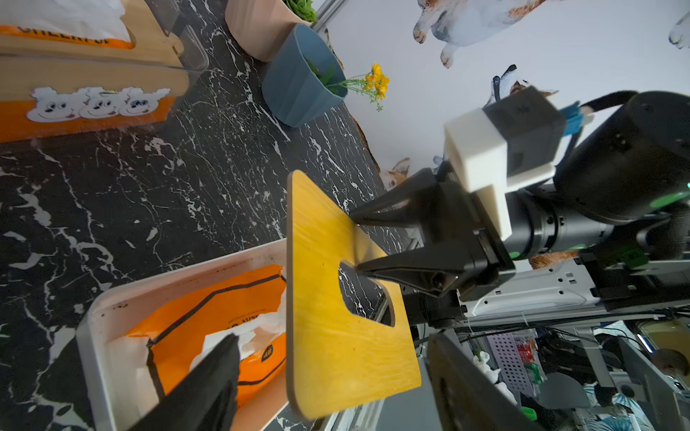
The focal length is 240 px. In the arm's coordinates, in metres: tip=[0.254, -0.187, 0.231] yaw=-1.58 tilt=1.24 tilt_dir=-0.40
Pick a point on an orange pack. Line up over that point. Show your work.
Orange pack: pixel (224, 306)
Going straight down, the gripper lands at: (306, 350)
Gap right in the image ≈ 0.015 m (measured parallel to the ground, though from here the point appears left of the landing spot)
Gap up in the image ≈ 0.040 m
Image right, in the arm's axes = (cos(yaw), sin(yaw)) = (cos(-1.58), sin(-1.58)) = (-0.009, -1.000)
Image up, in the arm's axes = (-sin(yaw), cos(yaw)) = (1.000, -0.009)
Move = gap right × image right + gap up × image up = 0.015 × (-0.009, -1.000) + 0.040 × (1.000, -0.009) = (0.040, -0.015) m
Goal = tip + move = (0.254, -0.187) + (0.040, -0.015) = (0.294, -0.202) m
Distance to move = √(0.040² + (-0.015)²) = 0.043 m
Already lined up (within 0.02 m)? 0.043 ≥ 0.02, so no
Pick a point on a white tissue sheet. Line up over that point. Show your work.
White tissue sheet: pixel (82, 18)
Going straight down, the gripper lands at: (306, 350)
Gap right in the image ≈ -0.150 m
Gap up in the image ≈ 0.194 m
Image right, in the arm's axes = (cos(yaw), sin(yaw)) = (cos(-1.58), sin(-1.58)) = (-0.009, -1.000)
Image up, in the arm's axes = (-sin(yaw), cos(yaw)) = (1.000, -0.009)
Move = gap right × image right + gap up × image up = -0.150 × (-0.009, -1.000) + 0.194 × (1.000, -0.009) = (0.195, 0.148) m
Goal = tip + move = (0.254, -0.187) + (0.195, 0.148) = (0.449, -0.039) m
Distance to move = √(0.195² + 0.148²) = 0.245 m
Already lined up (within 0.02 m)? 0.245 ≥ 0.02, so no
